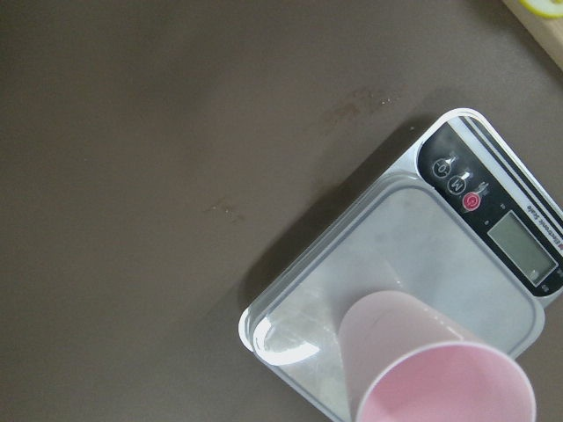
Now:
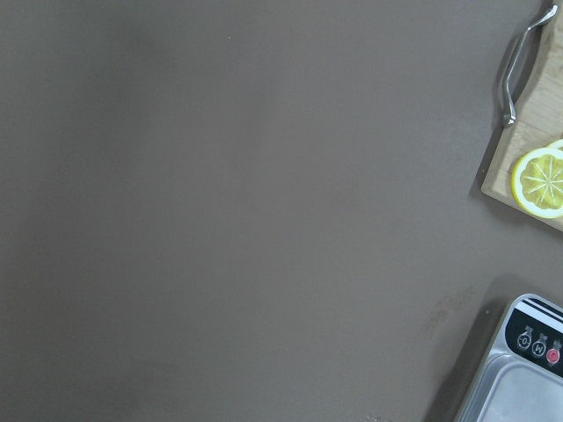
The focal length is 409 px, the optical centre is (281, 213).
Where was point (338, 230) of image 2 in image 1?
out of view
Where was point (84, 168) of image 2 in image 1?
out of view
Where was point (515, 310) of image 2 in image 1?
[444, 126]
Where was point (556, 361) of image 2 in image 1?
[473, 209]
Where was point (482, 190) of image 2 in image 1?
out of view
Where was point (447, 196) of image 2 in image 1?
out of view
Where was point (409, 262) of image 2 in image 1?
[331, 23]
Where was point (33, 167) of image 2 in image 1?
out of view
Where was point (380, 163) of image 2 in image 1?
out of view
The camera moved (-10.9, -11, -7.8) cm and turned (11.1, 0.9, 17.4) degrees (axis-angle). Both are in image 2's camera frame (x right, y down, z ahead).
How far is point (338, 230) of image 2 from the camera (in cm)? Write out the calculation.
In image 1: out of view, so can't triangulate
Depth by eye: about 33.5 cm
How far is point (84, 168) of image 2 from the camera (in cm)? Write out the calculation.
In image 1: out of view, so can't triangulate
Depth by eye: about 31.1 cm
